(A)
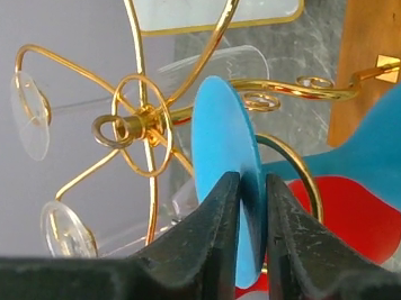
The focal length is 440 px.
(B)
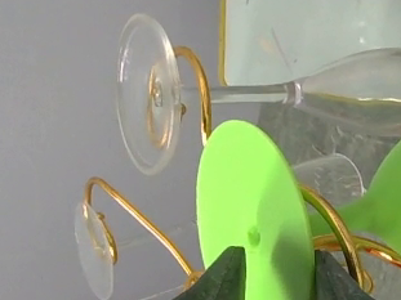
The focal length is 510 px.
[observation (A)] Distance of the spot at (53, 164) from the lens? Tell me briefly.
The depth of the spot at (53, 164) is 669 millimetres.

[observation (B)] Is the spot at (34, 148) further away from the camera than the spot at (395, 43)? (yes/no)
Yes

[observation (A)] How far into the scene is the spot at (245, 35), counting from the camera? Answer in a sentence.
The spot at (245, 35) appears at a camera distance of 598 millimetres.

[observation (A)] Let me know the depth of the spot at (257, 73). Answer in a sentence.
From where the picture was taken, the spot at (257, 73) is about 597 millimetres away.

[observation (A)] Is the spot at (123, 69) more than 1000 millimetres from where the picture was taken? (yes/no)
No

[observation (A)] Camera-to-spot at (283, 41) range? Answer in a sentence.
Seen from the camera, the spot at (283, 41) lies at a depth of 550 millimetres.

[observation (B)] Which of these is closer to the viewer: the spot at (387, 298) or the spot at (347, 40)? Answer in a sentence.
For the spot at (387, 298) versus the spot at (347, 40), closer to the camera is the spot at (347, 40).

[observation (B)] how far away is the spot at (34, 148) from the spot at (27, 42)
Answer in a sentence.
Going straight from the spot at (27, 42) to the spot at (34, 148) covers 121 millimetres.

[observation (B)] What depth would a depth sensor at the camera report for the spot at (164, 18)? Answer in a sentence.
From where the picture was taken, the spot at (164, 18) is about 592 millimetres away.

